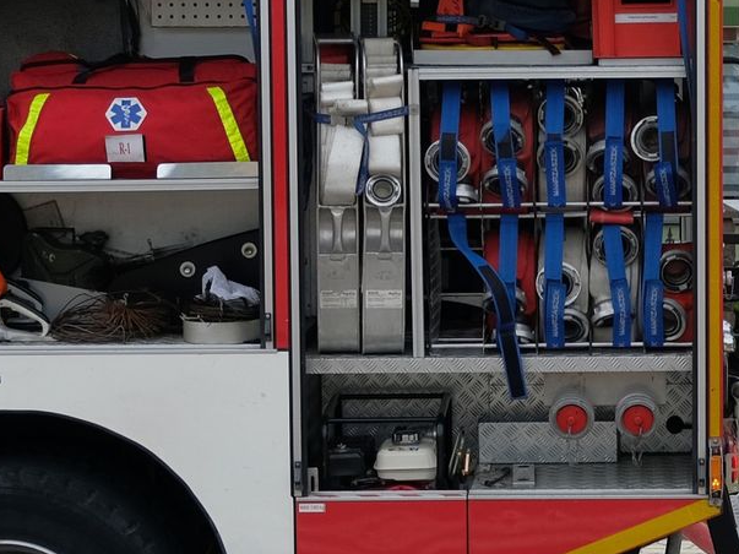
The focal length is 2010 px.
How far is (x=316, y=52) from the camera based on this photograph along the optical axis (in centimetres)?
574

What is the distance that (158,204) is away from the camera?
20.6ft

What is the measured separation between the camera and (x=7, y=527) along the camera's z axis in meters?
5.65

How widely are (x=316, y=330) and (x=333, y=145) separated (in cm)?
55

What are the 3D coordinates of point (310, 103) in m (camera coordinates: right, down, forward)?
(-0.17, -0.49, 5.71)

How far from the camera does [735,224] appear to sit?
5931mm

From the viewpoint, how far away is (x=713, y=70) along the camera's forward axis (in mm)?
5534

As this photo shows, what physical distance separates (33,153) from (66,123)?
0.43ft

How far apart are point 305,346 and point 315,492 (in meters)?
0.42

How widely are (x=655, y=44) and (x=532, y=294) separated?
80cm

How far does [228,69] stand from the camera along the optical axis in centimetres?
591

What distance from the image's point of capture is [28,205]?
6293 millimetres

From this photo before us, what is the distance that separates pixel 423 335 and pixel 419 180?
440mm

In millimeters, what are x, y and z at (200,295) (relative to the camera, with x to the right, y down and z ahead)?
(-512, 57, 6108)

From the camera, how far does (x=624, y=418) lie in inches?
229

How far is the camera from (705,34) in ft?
18.2

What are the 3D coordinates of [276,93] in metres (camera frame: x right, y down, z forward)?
(-0.26, -0.51, 5.60)

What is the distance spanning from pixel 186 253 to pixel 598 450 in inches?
55.9
